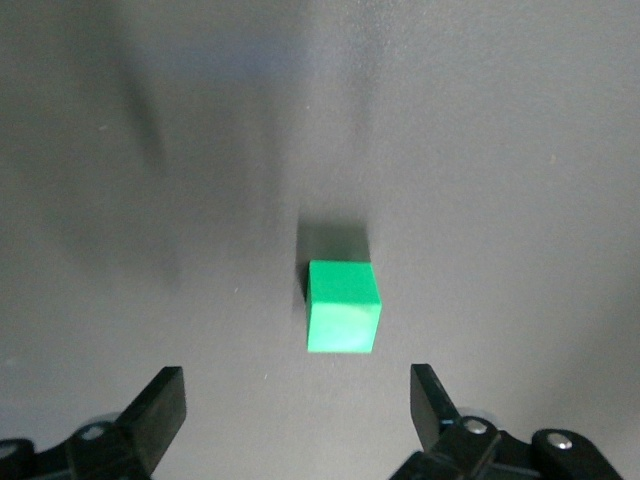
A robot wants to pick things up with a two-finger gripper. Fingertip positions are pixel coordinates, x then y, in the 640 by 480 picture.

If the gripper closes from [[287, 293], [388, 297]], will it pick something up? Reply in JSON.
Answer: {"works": true}

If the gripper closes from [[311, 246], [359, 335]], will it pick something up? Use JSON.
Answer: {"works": true}

